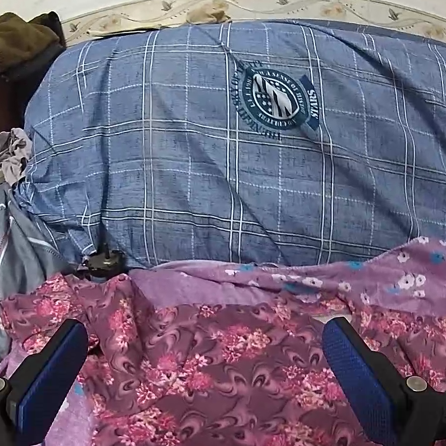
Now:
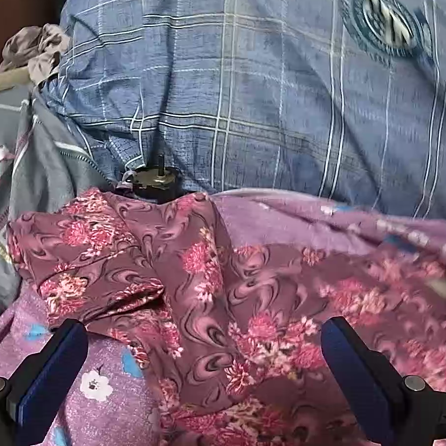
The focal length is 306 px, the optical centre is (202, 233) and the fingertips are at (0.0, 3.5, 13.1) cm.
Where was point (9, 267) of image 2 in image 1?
[2, 332]
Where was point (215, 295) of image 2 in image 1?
[129, 343]
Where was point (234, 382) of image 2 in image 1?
[142, 397]
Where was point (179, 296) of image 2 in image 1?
[107, 344]
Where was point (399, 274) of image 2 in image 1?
[290, 314]
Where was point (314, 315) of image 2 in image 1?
[205, 352]
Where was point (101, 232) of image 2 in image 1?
[61, 306]
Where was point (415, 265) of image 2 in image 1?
[316, 303]
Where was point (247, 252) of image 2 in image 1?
[164, 312]
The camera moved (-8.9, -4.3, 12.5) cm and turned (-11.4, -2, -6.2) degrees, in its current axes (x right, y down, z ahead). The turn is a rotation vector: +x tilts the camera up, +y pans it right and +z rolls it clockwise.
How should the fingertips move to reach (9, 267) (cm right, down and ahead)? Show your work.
Match in image 1: (2, 332)
Lens distortion: too large to triangulate
Depth ≈ 26.7 cm
Right of the camera ≈ -19.9 cm
Down from the camera ≈ 3.5 cm
From the fingertips = (right, down, depth) - fingertips = (-19.9, 3.5, 26.7) - (0.0, 3.5, 13.1) = (-19.9, 0.0, 13.6) cm
Between the fingers? no
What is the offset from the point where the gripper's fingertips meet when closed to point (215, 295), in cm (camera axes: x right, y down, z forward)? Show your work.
Match in image 1: (129, 343)
Lens distortion: small
With the camera's turn undone = (129, 343) rotated by (11.4, 2, 6.2) degrees = (136, 270)
Parallax in x = 136 - 215 = -79 px
Pixels from centre = 136 - 202 = -66 px
Depth = (focal length * move right - pixels from centre * move ahead) / parallax = (306 * (-8.9) - (-66) * 12.5) / (-79) = (-2723.4 - (-825)) / (-79) = -1898.4 / (-79) = 24.0 cm
Right of the camera = (x - centre x) * depth / focal length = (215 - 202) * 24.0 / 306 = 1.0 cm
Down from the camera = (y - centre y) * depth / focal length = (295 - 233) * 24.0 / 306 = 4.9 cm
From the fingertips = (right, down, depth) - fingertips = (1.0, 4.9, 24.0) - (0.0, 3.5, 13.1) = (1.0, 1.4, 10.9) cm
Between the fingers? no
